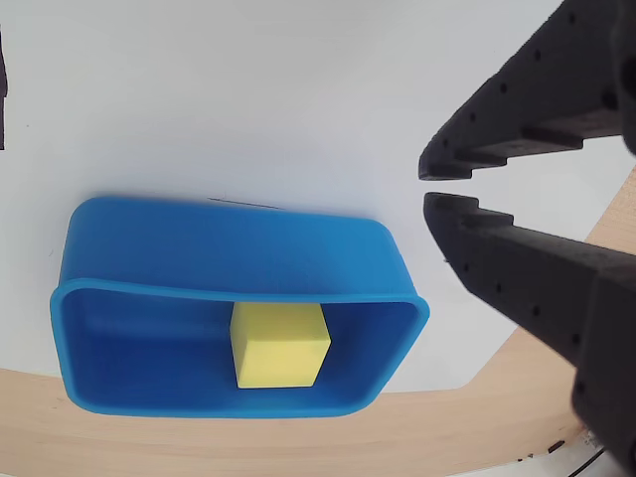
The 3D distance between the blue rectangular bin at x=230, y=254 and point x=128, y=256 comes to 0.040 m.
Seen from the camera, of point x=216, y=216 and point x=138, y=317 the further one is point x=138, y=317.
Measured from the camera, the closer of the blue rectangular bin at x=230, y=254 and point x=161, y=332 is the blue rectangular bin at x=230, y=254.
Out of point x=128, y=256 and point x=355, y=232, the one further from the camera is point x=355, y=232.
